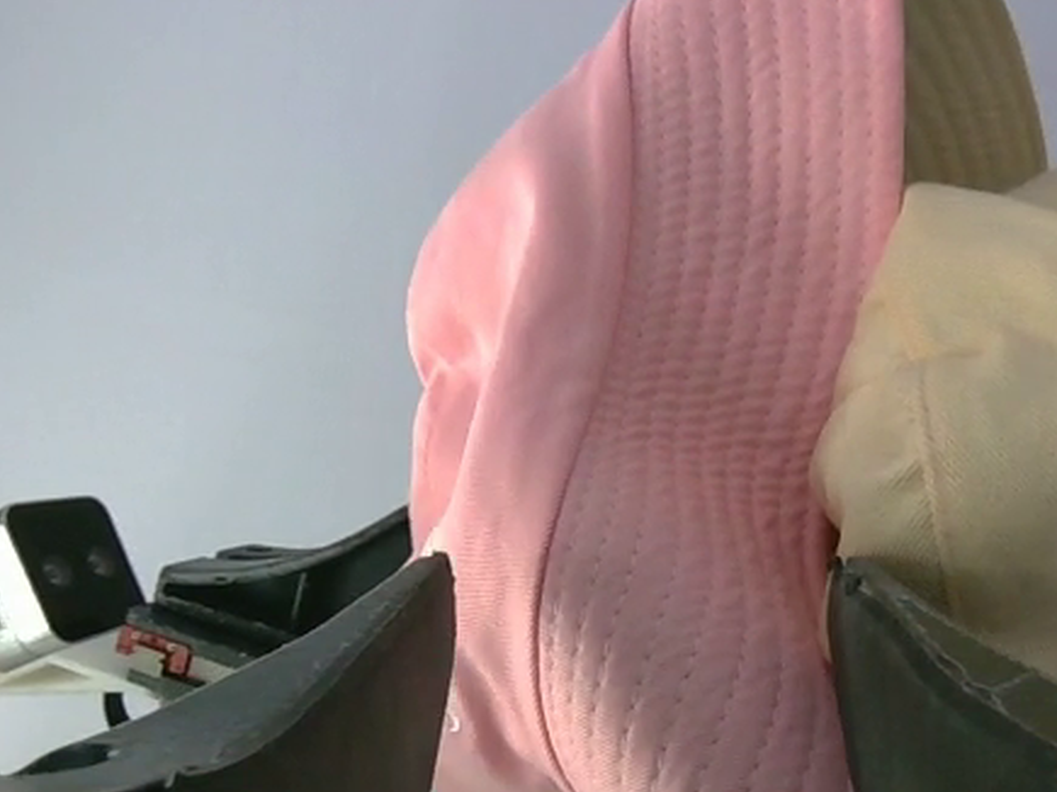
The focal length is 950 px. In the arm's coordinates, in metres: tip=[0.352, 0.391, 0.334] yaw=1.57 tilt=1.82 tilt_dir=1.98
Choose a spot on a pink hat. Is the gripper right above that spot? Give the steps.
Pink hat: pixel (642, 278)
Where the gripper would land: (666, 596)
Gap right in the image: about 0.052 m (measured parallel to the ground, though from here the point appears left of the landing spot)
Gap up in the image: about -0.002 m
Image right, in the arm's axes = (cos(yaw), sin(yaw)) = (cos(1.57), sin(1.57)) = (0.001, 1.000)
Image up, in the arm's axes = (-sin(yaw), cos(yaw)) = (-1.000, 0.001)
Move = gap right * image right + gap up * image up = 0.052 * (0.001, 1.000) + (-0.002) * (-1.000, 0.001) = (0.002, 0.052) m
New position = tip + move = (0.352, 0.391) + (0.002, 0.052) = (0.354, 0.443) m
Distance to move = sqrt(0.002^2 + 0.052^2) = 0.052 m
Lined up (within 0.02 m)? 0.052 >= 0.02, so no
